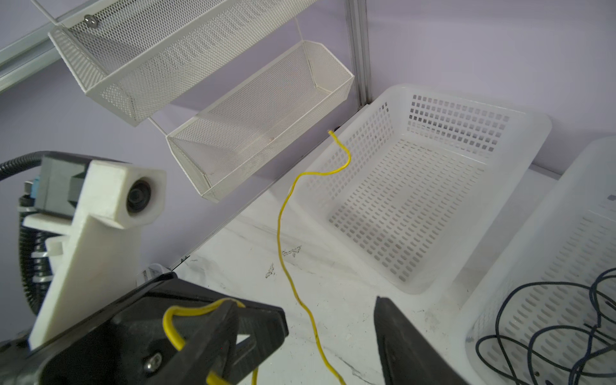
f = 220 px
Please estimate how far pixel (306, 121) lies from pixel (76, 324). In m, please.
approximately 0.346 meters
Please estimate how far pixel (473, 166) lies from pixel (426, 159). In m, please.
approximately 0.080 meters
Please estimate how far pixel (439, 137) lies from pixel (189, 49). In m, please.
approximately 0.461 meters
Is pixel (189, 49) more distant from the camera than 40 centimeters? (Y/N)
N
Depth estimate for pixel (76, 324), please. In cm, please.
approximately 9.5 centimeters
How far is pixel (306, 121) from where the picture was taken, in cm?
approximately 38.0 centimeters
